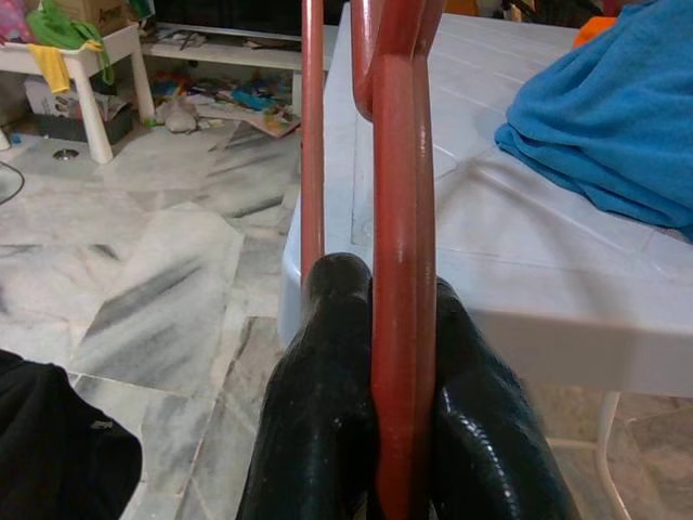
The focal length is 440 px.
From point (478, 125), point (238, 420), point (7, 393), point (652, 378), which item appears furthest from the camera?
point (238, 420)

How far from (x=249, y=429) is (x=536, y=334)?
31.09 inches

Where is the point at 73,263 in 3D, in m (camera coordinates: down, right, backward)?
(0.006, -0.717, -1.129)

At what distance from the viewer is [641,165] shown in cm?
22.2

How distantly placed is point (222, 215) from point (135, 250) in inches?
10.70

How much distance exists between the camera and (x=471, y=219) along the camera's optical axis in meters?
0.213

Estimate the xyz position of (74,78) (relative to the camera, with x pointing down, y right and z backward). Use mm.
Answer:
(-559, -848, -1337)

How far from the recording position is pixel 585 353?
174 millimetres

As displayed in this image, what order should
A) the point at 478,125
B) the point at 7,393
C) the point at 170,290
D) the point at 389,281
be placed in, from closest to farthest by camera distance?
the point at 389,281 → the point at 7,393 → the point at 478,125 → the point at 170,290

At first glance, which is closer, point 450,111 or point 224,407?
point 450,111

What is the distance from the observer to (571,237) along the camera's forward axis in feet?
0.693

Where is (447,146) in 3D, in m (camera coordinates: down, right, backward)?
(-0.073, 0.061, -0.279)

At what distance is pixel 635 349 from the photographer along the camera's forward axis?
0.173 m

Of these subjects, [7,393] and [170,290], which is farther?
[170,290]

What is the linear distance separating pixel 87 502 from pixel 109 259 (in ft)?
3.377

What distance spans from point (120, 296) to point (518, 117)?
103.9 centimetres

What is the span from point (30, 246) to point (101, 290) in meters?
0.286

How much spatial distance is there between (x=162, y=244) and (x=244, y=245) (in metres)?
0.219

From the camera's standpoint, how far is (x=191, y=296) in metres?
1.081

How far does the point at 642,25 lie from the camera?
0.252 meters

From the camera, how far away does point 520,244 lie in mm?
201

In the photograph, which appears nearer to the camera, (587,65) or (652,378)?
(652,378)

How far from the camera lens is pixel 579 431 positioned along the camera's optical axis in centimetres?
93.4
